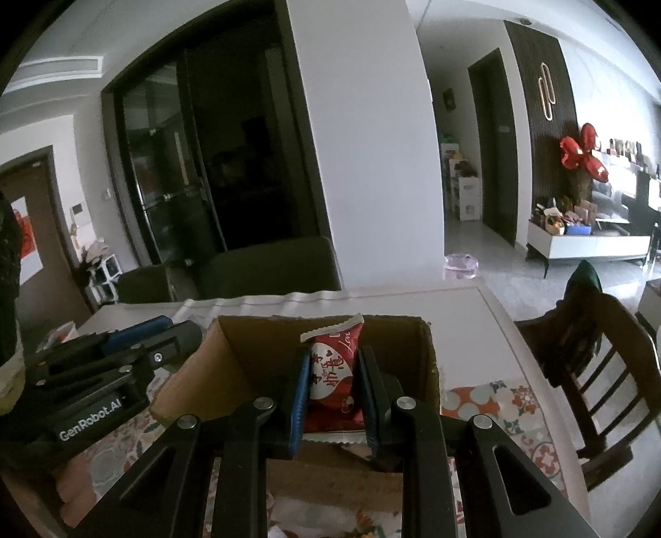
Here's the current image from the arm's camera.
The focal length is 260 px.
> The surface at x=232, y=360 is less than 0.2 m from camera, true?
No
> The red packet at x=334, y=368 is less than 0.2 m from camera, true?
Yes
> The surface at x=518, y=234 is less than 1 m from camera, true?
No
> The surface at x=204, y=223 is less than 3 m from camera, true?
Yes
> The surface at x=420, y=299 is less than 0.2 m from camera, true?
No
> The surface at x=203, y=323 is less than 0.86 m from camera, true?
Yes
